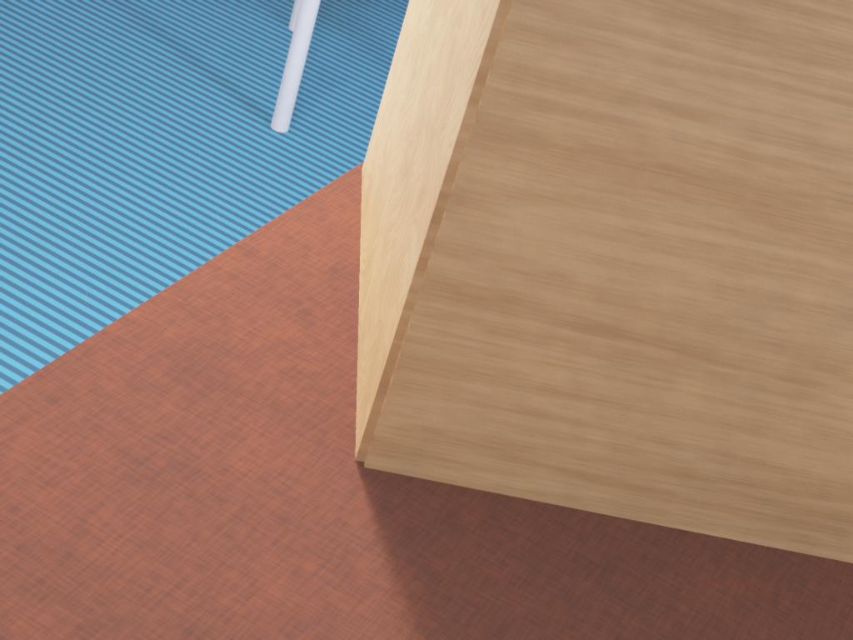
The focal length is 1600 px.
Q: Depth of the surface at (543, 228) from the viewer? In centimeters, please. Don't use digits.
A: Sixty-one centimetres
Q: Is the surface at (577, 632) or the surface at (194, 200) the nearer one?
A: The surface at (577, 632)
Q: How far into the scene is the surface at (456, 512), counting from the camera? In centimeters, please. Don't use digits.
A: Sixty-six centimetres
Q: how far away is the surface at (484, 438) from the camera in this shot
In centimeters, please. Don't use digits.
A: Sixty-six centimetres
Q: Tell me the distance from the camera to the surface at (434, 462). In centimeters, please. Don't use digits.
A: Sixty-seven centimetres
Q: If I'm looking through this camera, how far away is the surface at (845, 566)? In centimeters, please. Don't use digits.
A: Seventy centimetres
